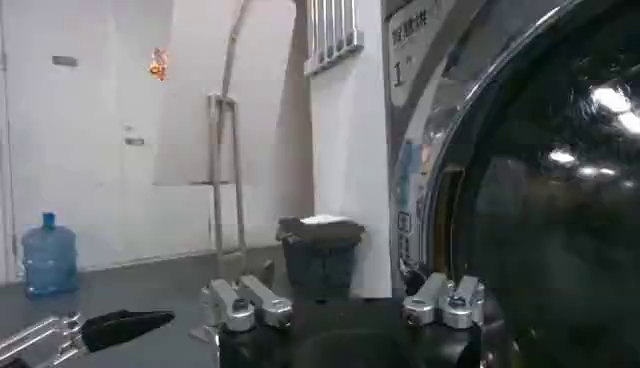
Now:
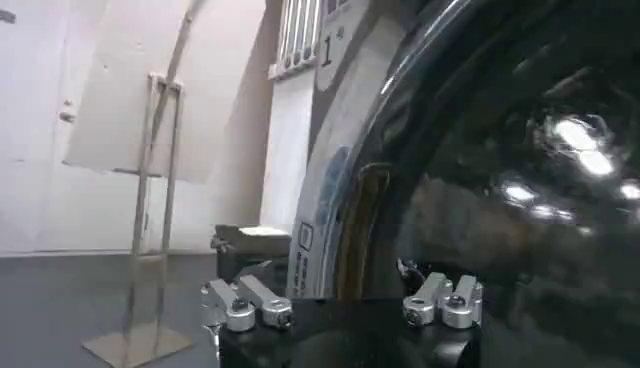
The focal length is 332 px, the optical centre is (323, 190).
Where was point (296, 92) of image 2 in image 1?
[332, 83]
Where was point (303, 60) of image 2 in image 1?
[336, 53]
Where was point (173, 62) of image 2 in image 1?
[225, 80]
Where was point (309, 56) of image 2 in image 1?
[342, 48]
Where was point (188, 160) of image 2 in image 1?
[249, 165]
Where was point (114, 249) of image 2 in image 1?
[186, 252]
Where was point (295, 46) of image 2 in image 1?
[326, 40]
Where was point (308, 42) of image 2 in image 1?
[339, 34]
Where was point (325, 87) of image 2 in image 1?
[401, 103]
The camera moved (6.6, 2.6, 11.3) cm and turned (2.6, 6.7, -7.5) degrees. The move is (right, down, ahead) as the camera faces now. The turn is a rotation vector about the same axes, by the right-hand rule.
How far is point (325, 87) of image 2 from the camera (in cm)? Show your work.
Match in image 1: (401, 103)
Lens distortion: small
Without the rotation = (401, 103) rotated by (-2.6, -6.7, 7.5) degrees = (370, 129)
Disparity in x = 370 - 325 = 45 px
Pixels from centre = 370 - 323 = 47 px
Depth = (focal length × move right - pixels from centre × move ahead) / disparity = (332 × 6.6 - 47 × 11.3) / 45 = (2191.2 - 531.1) / 45 = 1660.1 / 45 = 36.9 cm
